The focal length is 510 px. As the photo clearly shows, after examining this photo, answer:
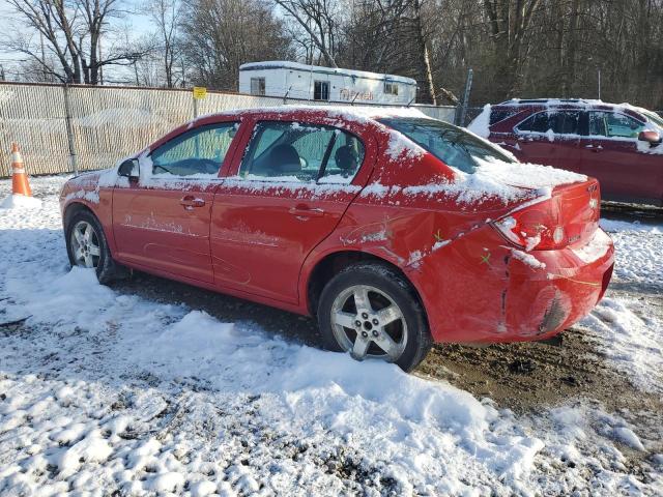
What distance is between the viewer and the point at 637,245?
625cm

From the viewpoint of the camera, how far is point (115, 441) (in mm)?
2467

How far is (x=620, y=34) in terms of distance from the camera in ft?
86.8

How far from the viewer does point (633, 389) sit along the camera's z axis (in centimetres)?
304

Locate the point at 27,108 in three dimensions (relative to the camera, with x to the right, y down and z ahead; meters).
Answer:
(-6.46, -2.98, 10.80)

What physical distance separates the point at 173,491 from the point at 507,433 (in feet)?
5.34

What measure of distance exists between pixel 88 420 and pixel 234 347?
105cm

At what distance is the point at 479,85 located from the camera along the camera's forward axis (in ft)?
87.2

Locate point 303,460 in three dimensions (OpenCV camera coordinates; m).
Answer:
(-0.13, 0.99, 2.38)

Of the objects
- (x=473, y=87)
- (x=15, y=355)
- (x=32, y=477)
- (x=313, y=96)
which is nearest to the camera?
(x=32, y=477)

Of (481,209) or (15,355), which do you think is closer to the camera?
(481,209)

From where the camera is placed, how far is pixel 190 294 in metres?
4.50

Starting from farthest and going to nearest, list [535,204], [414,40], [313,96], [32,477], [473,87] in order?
[414,40]
[473,87]
[313,96]
[535,204]
[32,477]

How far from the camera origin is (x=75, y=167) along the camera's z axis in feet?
38.4

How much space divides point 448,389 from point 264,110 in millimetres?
2298

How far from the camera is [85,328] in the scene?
12.3 feet

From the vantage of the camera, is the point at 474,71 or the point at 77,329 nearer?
the point at 77,329

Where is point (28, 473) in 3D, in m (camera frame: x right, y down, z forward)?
(-1.32, 0.98, 2.22)

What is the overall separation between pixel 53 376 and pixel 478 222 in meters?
2.63

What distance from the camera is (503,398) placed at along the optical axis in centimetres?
294

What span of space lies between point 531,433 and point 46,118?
38.9 feet

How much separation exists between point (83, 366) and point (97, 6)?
4048 centimetres

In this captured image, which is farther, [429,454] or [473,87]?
[473,87]
